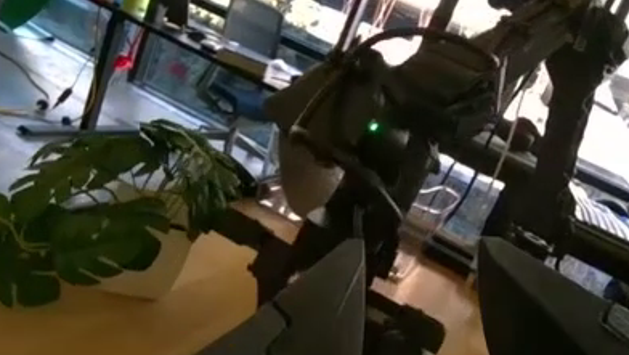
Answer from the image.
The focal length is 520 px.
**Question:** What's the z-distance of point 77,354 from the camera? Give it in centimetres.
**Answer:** It's about 35.1 cm away.

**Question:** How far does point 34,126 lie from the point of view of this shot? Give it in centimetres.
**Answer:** About 283.3 cm.

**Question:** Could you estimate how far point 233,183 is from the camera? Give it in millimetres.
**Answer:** 415 mm, roughly.

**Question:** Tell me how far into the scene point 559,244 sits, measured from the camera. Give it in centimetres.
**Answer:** I'd estimate 69.0 cm.

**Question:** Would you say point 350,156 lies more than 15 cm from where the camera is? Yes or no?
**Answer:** Yes

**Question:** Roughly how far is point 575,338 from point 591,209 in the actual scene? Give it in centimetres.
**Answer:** approx 128.8 cm

